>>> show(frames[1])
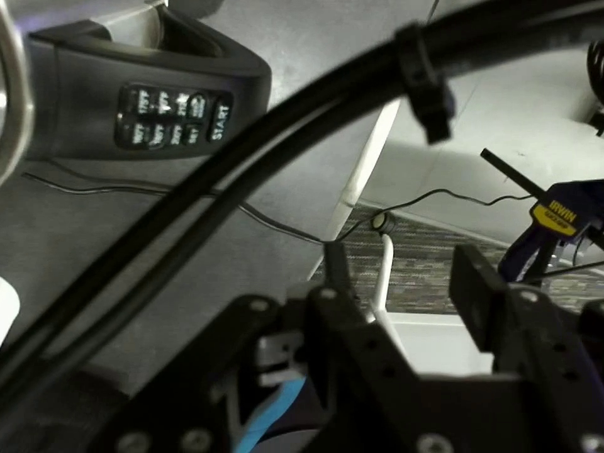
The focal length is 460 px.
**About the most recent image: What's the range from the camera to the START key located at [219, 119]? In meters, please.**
The camera depth at the START key located at [219, 119] is 0.196 metres.

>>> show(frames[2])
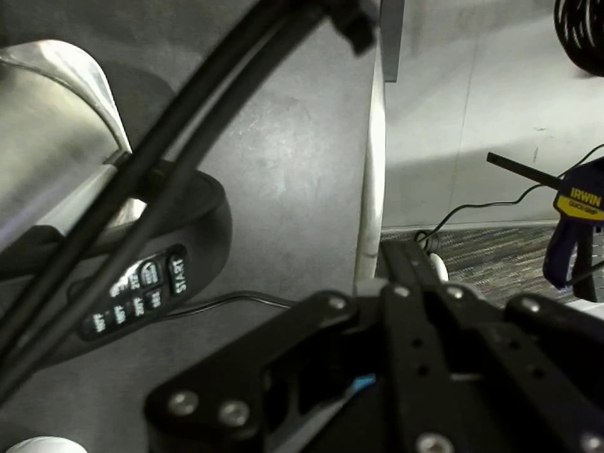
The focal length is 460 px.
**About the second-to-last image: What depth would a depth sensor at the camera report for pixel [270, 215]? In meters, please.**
Looking through the camera, pixel [270, 215] is about 0.467 metres away.

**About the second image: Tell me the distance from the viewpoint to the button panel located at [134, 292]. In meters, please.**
The button panel located at [134, 292] has a depth from the camera of 0.186 metres.

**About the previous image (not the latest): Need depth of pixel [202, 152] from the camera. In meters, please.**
Along the camera's viewing axis, pixel [202, 152] is 0.202 metres out.

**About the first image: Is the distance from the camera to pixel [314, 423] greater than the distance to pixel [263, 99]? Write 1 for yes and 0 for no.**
1

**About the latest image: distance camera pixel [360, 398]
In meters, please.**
Along the camera's viewing axis, pixel [360, 398] is 0.091 metres out.

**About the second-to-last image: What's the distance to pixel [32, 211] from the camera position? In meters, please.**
The picture puts pixel [32, 211] at a depth of 0.432 metres.

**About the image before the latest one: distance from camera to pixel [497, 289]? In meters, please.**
By my estimate, pixel [497, 289] is 0.131 metres from the camera.

